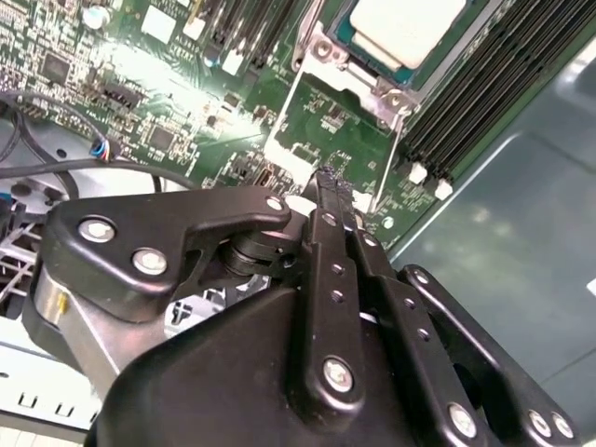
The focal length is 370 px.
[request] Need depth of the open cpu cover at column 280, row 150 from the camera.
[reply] ~21.2 centimeters
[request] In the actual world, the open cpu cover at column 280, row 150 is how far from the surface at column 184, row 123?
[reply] ~5.5 centimeters
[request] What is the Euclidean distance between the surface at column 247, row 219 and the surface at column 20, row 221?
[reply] ~17.8 centimeters
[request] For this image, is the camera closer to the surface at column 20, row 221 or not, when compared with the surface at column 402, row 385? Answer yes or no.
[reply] no
